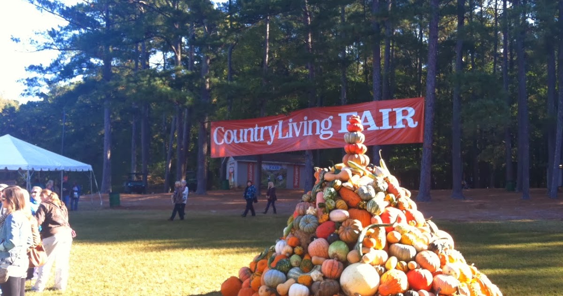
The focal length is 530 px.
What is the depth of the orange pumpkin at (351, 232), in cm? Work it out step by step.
Endpoints: (356, 219), (345, 242)
Real size: about 27.8 cm
Apparent size = sqrt((356 - 345)^2 + (242 - 219)^2) = 25 px
Depth = focal length * real size / apparent size = 530 * 27.8 / 25 = 589.4 cm
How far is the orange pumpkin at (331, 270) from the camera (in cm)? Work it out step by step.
Endpoints: (321, 268), (343, 268)
Real size: about 24.2 cm
Apparent size = 343 - 321 = 22 px
Depth = focal length * real size / apparent size = 530 * 24.2 / 22 = 583.0 cm
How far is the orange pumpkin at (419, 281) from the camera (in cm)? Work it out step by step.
Endpoints: (407, 279), (432, 279)
Real size: about 26.2 cm
Apparent size = 432 - 407 = 25 px
Depth = focal length * real size / apparent size = 530 * 26.2 / 25 = 555.4 cm
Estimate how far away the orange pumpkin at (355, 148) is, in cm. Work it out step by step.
Endpoints: (344, 148), (367, 148)
Real size: about 30.8 cm
Apparent size = 367 - 344 = 23 px
Depth = focal length * real size / apparent size = 530 * 30.8 / 23 = 709.7 cm
